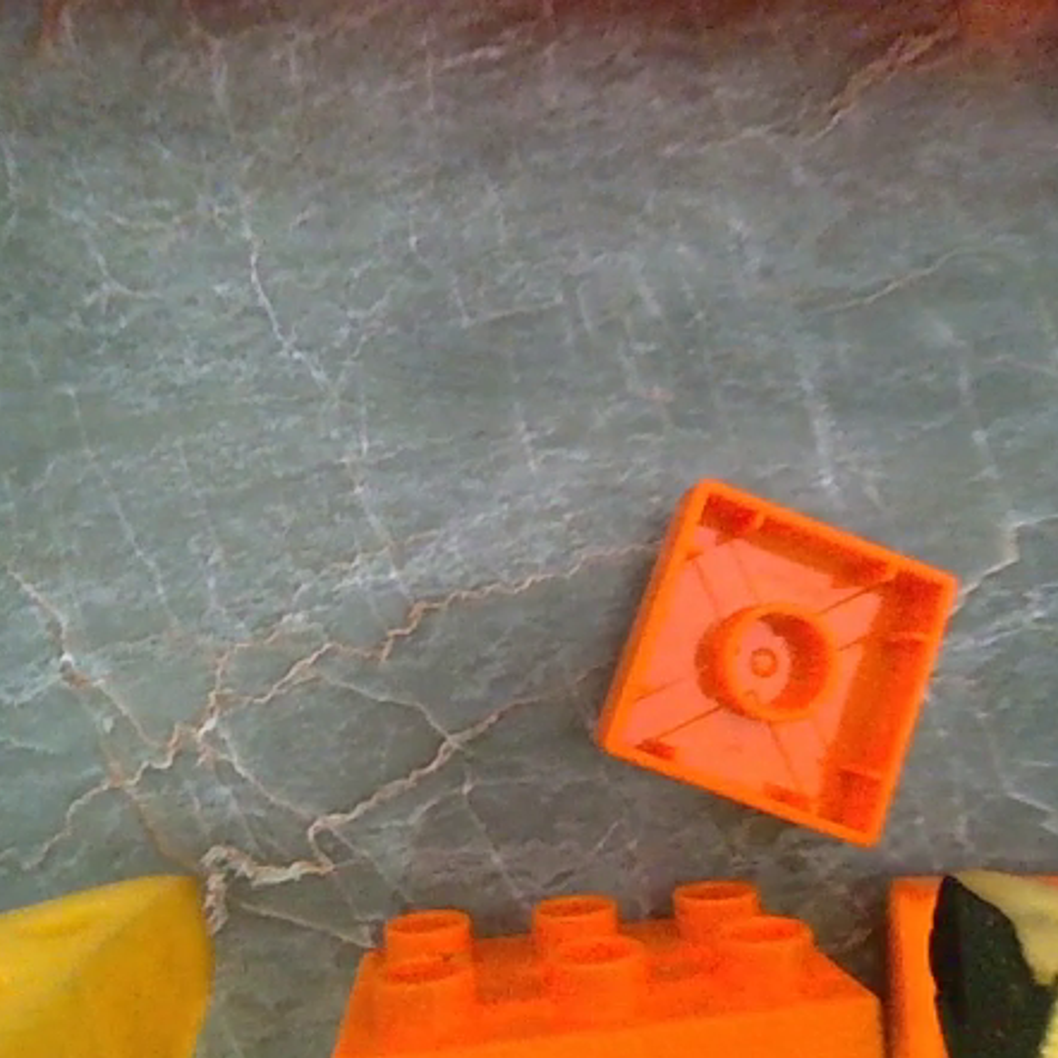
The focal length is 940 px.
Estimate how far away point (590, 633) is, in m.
0.114
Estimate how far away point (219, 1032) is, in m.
0.105
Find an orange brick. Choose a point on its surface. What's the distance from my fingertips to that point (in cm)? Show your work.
Where the fingertips would meet: at (560, 925), depth ≈ 9.4 cm
Orange brick: at (700, 1028), depth ≈ 8.1 cm
Forward = object depth - fingertip depth = 8.1 - 9.4 = -1.3 cm
Right of the fingertips ≈ 1.2 cm
Down from the fingertips ≈ 0.4 cm
Straight-line distance = sqrt(forward^2 + right^2 + down^2) = sqrt((-1.3)^2 + 1.2^2 + 0.4^2) = 1.8 cm
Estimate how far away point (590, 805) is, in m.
0.112
